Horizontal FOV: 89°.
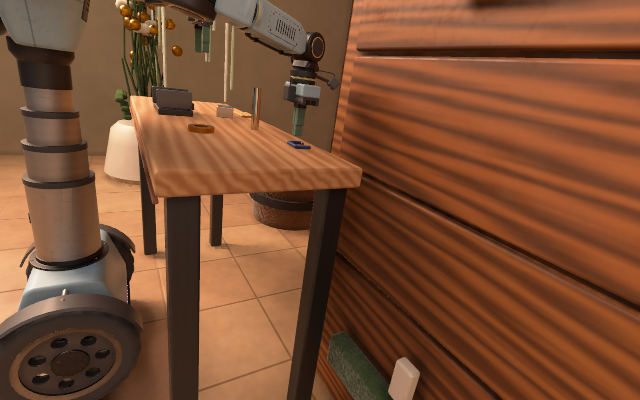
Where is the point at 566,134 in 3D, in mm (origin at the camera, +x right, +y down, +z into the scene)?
(340, -90, 449)

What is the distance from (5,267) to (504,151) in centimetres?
200.1

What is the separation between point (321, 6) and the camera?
376.8 cm

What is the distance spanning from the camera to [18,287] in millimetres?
1366

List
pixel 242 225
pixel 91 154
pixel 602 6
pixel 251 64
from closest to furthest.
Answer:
pixel 602 6
pixel 242 225
pixel 91 154
pixel 251 64

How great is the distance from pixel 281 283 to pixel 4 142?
9.709 feet

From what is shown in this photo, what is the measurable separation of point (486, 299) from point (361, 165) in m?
0.42

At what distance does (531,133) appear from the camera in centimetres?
48.8

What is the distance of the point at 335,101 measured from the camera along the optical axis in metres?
4.31

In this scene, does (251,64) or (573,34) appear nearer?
(573,34)

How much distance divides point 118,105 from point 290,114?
1831 millimetres

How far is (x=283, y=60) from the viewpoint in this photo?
377.5cm

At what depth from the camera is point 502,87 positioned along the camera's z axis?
520mm

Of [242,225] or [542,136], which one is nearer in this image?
[542,136]

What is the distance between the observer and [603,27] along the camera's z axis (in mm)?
408

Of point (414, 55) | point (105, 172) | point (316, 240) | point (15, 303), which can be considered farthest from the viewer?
point (105, 172)

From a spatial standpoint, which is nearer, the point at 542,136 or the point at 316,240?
the point at 542,136

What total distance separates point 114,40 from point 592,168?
11.956 feet

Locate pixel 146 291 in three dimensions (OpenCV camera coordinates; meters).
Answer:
(-0.773, 0.407, 1.450)

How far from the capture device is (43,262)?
36.73 inches

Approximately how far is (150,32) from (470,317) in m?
2.87

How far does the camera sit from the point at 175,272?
64.1cm

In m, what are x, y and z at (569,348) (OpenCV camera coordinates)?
(0.354, 0.211, 0.462)
